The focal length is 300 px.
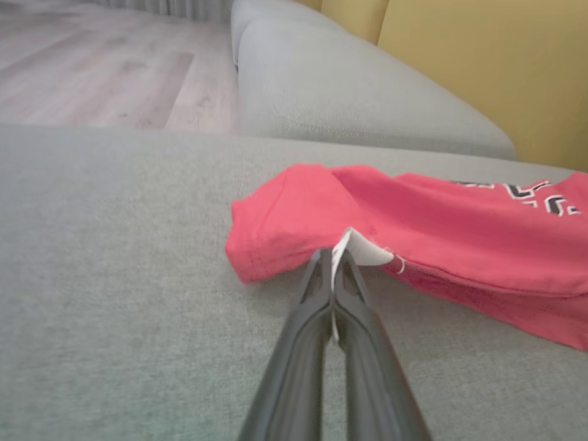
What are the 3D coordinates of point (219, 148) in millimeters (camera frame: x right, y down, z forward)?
(-67, -65, 284)

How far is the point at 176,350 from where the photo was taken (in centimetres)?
12.9

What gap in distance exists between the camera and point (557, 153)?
0.560m

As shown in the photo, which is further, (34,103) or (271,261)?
(34,103)

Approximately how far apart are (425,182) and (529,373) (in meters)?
0.121

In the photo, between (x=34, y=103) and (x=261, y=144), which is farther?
(x=34, y=103)

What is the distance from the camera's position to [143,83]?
145.3 centimetres

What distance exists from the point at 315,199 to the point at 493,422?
13.3cm

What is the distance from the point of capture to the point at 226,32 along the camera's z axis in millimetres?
2757

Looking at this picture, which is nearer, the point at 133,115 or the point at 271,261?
the point at 271,261

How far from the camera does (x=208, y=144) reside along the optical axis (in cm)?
28.9

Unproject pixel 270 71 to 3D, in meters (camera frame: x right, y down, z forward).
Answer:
(-0.049, -0.320, 0.663)

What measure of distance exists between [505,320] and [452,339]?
4.0 centimetres

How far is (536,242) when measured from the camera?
15.4cm

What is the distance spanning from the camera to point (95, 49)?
1.773 m

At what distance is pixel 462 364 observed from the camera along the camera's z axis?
13.3 centimetres

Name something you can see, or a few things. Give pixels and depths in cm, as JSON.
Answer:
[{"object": "tag", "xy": [362, 249], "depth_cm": 12.2}]

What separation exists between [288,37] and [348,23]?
3.343 ft
